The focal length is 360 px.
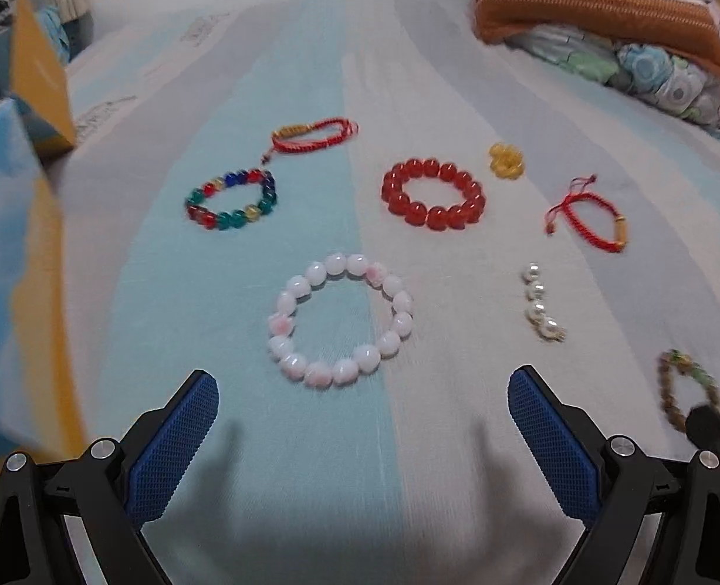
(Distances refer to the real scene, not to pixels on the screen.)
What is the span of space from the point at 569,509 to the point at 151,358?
0.18 meters

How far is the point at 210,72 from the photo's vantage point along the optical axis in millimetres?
461

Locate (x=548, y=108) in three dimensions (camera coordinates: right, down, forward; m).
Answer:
(0.256, -0.245, 0.394)

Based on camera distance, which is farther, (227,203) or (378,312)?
(227,203)

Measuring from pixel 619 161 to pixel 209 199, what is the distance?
41.7 cm

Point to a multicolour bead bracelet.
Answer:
[231, 200]

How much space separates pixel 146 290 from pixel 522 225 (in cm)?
24.1

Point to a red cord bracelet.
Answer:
[313, 134]

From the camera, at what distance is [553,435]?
0.256 feet

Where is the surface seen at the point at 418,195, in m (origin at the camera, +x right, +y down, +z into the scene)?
(0.040, -0.066, 0.238)

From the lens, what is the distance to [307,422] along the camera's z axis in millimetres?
145

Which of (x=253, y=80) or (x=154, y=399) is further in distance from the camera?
(x=253, y=80)

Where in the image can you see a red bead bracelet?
[432,194]

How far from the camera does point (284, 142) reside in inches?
10.83

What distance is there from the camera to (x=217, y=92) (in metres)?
0.39

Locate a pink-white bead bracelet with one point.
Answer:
(341,320)

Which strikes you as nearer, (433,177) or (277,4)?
(433,177)

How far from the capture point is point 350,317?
0.18 m

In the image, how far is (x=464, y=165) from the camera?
0.882 ft

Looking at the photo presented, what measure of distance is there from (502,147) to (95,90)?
71.9cm

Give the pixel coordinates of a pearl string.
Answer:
(542, 308)

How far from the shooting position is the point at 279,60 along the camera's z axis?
0.48 metres
